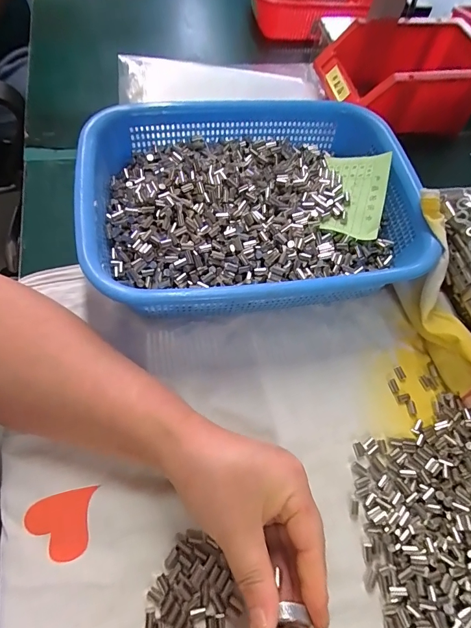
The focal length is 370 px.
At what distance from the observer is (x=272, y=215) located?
32.9cm

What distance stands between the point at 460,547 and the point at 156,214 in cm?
33.7

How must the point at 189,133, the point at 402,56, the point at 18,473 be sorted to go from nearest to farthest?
the point at 18,473 < the point at 189,133 < the point at 402,56

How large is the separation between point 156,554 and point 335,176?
346mm

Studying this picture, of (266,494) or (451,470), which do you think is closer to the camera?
(266,494)

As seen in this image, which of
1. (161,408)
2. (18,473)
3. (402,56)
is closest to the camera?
(161,408)

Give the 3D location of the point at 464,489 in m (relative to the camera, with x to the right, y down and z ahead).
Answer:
(0.168, 0.129, 0.274)

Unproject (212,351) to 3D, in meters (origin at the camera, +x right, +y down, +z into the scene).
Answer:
(-0.019, 0.032, 0.313)

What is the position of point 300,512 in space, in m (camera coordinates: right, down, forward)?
(0.036, 0.110, 0.206)

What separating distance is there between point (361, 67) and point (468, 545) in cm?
51.9

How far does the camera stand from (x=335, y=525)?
0.872ft

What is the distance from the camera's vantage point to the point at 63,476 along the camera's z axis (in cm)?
25.9

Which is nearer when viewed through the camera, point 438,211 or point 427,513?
point 427,513

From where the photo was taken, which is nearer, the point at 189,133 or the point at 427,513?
the point at 427,513

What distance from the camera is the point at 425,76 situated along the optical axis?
0.390 m

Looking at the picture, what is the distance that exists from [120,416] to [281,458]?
0.100m

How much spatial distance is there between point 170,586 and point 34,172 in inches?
15.45

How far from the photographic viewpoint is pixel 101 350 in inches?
9.95

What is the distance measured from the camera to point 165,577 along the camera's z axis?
241 mm

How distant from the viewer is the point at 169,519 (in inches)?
10.07

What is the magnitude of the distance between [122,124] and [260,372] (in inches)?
9.98

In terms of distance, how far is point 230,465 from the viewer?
0.213m

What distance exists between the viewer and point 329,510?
271mm
